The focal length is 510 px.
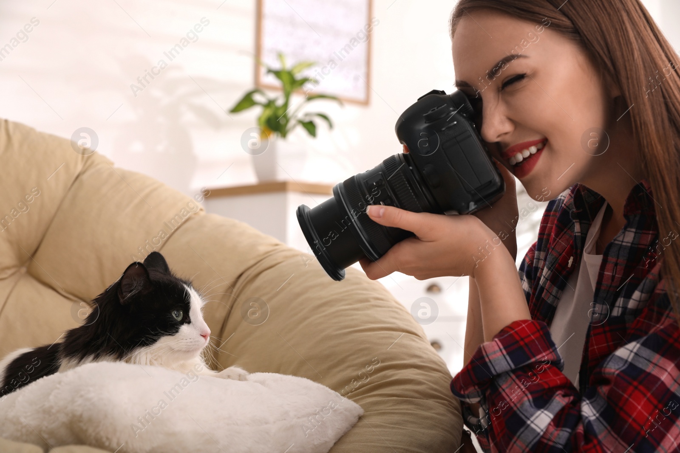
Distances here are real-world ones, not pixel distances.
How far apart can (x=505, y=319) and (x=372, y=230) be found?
0.67ft

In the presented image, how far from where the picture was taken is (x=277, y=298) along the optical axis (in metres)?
0.98

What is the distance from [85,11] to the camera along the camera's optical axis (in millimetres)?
1870

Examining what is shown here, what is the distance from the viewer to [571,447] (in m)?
0.55

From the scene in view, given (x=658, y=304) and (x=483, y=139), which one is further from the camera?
(x=483, y=139)

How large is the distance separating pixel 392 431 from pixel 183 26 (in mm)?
1926

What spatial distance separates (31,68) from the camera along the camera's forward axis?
1.79 m

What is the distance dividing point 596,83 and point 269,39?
6.18 ft

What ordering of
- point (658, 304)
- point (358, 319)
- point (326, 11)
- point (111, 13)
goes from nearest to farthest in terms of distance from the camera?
point (658, 304), point (358, 319), point (111, 13), point (326, 11)

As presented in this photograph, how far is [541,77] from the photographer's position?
0.64 m

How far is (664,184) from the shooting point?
1.93ft

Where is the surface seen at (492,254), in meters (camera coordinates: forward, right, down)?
(0.66, 0.20, 0.04)

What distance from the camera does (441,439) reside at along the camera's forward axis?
26.4 inches

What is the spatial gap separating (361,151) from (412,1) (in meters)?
0.85

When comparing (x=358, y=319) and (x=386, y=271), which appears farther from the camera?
(x=358, y=319)

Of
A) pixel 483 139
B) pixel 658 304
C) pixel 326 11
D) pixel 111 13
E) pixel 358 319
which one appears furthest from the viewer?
pixel 326 11

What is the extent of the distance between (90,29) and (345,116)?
3.89 ft

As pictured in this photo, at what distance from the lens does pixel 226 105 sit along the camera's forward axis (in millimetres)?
2207

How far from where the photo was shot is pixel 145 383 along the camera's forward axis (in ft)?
1.69

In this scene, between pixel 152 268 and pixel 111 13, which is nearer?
pixel 152 268

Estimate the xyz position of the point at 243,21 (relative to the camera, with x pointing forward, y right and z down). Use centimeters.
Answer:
(222, -42, -90)

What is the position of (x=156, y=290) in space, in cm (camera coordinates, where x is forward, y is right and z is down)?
(64, -23, 8)

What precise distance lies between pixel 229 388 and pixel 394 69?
2.38 meters
